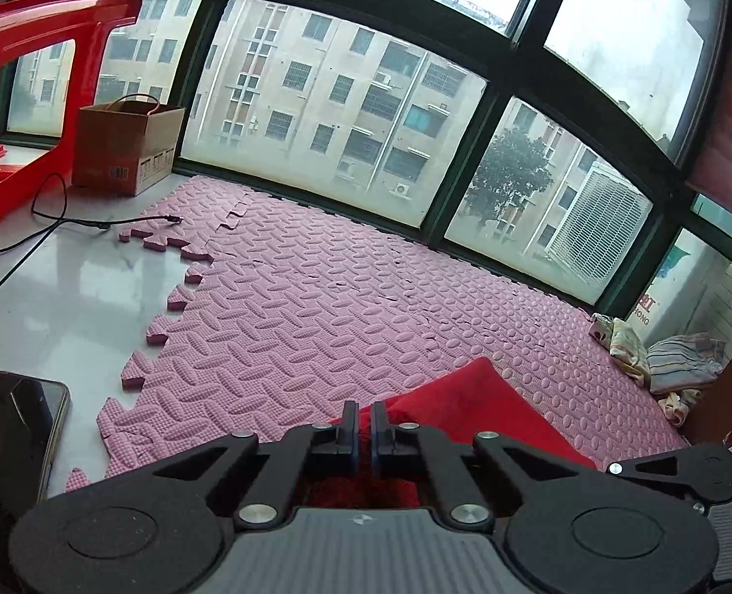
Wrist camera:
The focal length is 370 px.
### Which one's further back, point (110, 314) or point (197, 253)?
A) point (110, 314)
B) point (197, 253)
B) point (197, 253)

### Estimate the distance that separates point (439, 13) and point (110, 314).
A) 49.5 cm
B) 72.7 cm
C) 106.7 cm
B) 72.7 cm

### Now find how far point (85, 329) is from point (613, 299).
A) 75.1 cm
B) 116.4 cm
B) 116.4 cm

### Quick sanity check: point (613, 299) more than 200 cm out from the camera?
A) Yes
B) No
B) No

